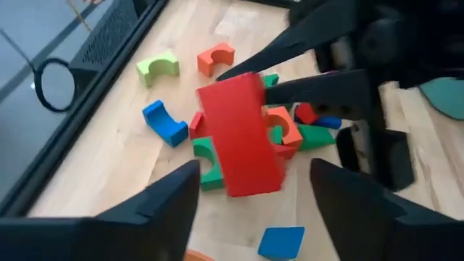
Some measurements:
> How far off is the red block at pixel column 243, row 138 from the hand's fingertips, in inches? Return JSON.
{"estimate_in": 0.7}
